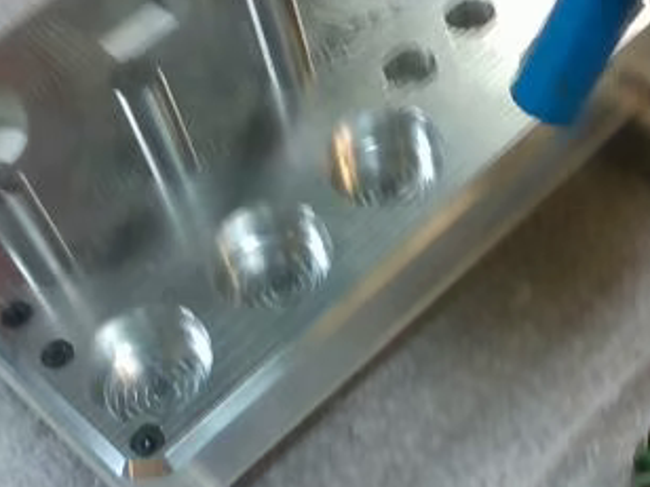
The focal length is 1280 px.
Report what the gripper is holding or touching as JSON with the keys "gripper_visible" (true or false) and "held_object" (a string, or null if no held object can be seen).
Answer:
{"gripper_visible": false, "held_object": null}
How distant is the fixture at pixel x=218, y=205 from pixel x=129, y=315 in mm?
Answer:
roughly 47 mm
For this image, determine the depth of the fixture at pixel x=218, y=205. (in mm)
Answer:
roughly 413 mm
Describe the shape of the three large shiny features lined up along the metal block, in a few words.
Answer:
Round, like bowls or domes
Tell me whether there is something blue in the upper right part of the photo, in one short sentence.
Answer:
Yes, there is a blue object in the upper right.
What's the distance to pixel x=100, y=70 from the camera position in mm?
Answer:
roughly 452 mm
